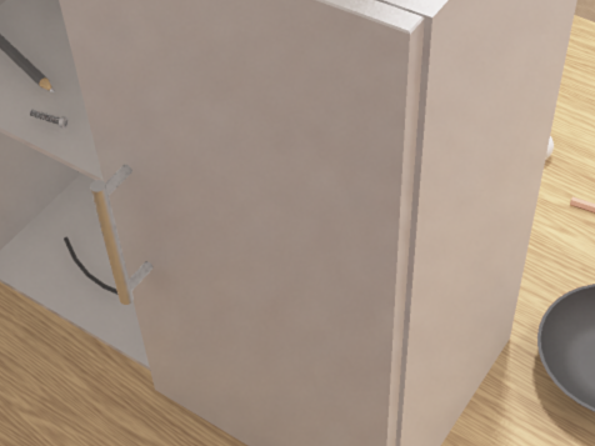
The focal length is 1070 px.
- So how far away from us is the pencil seen at x=16, y=56 in this picture? (in cm) Round it.
= 89
- In this picture, how far from the camera is pixel x=355, y=436? (in cm) Round it.
= 81
- What's the distance to pixel x=565, y=154 from the camera position? (in cm) Round it.
= 117
- Between pixel x=275, y=431 and pixel x=535, y=254, how much farther out is the latter? (in cm) Round it.
= 19
